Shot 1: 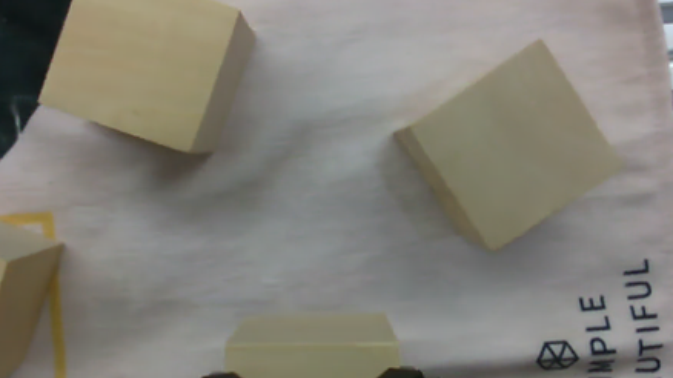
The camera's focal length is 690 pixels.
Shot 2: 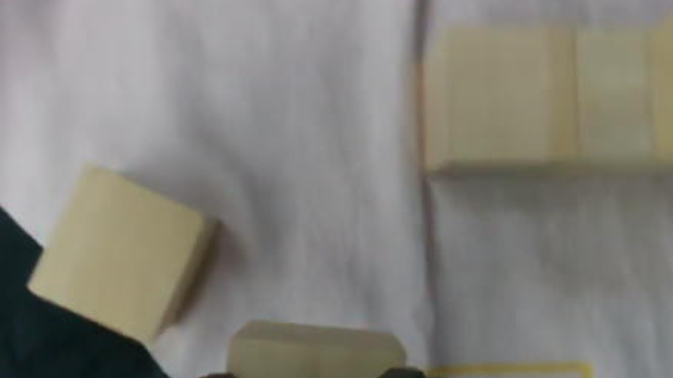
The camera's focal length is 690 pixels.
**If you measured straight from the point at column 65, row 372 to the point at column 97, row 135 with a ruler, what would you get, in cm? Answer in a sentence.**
The segment joining the point at column 65, row 372 and the point at column 97, row 135 has a length of 12.3 cm.

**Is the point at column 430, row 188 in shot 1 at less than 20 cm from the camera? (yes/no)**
no

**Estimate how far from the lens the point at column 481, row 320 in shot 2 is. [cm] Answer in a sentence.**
The estimated depth of the point at column 481, row 320 in shot 2 from the camera is 36.5 cm.

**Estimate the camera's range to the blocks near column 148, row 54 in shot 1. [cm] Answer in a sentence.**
The blocks near column 148, row 54 in shot 1 is at a depth of 26.0 cm.

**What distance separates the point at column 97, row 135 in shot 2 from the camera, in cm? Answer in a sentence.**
From where the picture was taken, the point at column 97, row 135 in shot 2 is about 36.2 cm away.

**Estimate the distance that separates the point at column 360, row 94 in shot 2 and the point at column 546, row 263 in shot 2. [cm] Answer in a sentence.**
Measured in 3D, the distance from the point at column 360, row 94 in shot 2 to the point at column 546, row 263 in shot 2 is 13.2 cm.

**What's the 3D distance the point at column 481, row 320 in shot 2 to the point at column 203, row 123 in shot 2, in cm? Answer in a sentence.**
The real-world distance between the point at column 481, row 320 in shot 2 and the point at column 203, row 123 in shot 2 is approximately 17.9 cm.

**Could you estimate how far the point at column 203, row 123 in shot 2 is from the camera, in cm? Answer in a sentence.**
Relative to the camera, the point at column 203, row 123 in shot 2 sits at a depth of 36.4 cm.

